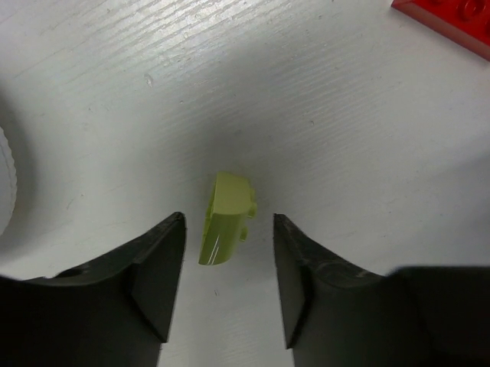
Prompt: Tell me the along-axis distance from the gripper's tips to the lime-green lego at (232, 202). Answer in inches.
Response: 0.2 in

